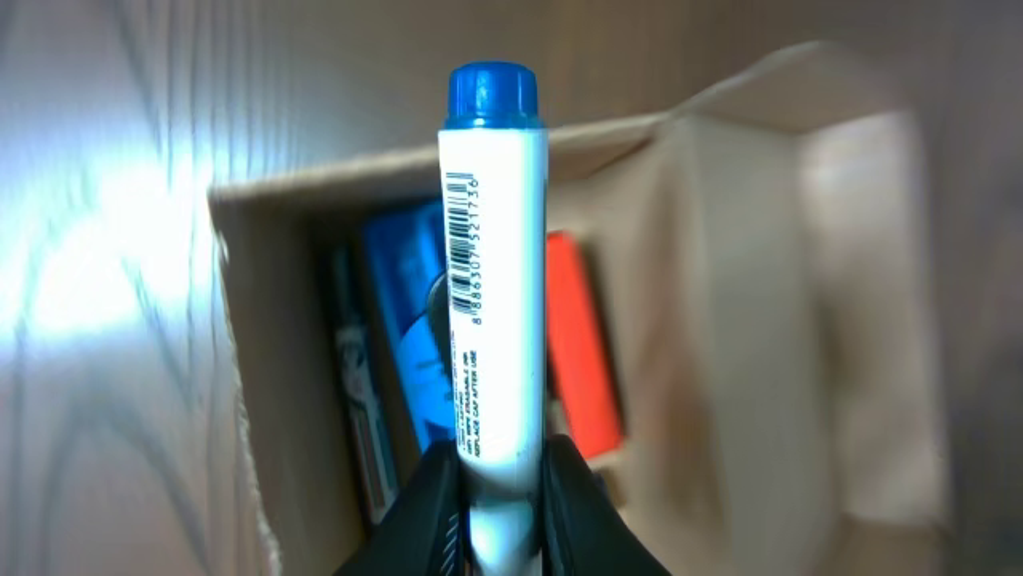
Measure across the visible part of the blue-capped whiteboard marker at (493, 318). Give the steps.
Actual span ~ 1.4 cm
Edges: (451, 321), (543, 315)
Span in the image = sqrt((543 - 451)**2 + (321 - 315)**2) = 92 px
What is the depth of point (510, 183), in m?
0.070
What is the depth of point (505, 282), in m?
0.073
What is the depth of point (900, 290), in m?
0.233
